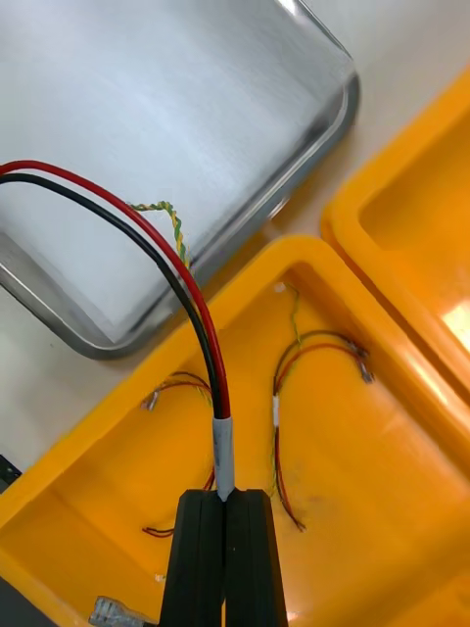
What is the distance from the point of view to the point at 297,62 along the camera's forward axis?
25.3cm

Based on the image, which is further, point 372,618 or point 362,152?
point 372,618

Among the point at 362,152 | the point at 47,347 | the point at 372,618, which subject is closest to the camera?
the point at 362,152

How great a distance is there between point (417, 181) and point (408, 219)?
2.7 centimetres

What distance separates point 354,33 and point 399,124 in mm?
67

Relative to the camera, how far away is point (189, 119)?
0.858ft

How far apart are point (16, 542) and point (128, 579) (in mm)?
100

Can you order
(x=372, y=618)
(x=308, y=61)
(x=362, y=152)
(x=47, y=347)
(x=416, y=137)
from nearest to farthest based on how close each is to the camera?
1. (x=416, y=137)
2. (x=308, y=61)
3. (x=362, y=152)
4. (x=47, y=347)
5. (x=372, y=618)

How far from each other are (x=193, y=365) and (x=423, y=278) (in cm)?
18.2

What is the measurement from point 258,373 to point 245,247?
3.77 inches

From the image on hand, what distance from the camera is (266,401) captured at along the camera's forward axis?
0.983 ft

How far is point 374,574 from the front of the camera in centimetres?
32.6

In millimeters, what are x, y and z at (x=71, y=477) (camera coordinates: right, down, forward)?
(-127, 135, 315)

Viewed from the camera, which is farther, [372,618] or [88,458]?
[372,618]

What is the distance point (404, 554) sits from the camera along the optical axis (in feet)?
1.058

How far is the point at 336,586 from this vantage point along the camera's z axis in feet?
1.078

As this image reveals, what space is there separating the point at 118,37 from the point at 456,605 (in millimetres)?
497

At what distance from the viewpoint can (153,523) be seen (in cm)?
32.0

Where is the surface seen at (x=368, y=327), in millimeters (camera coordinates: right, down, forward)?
(83, 8, 225)

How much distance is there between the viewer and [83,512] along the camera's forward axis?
0.320 metres

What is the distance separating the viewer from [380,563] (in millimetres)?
324

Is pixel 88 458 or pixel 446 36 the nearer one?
pixel 446 36

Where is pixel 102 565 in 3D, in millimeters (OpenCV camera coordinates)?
(-100, 202, 306)
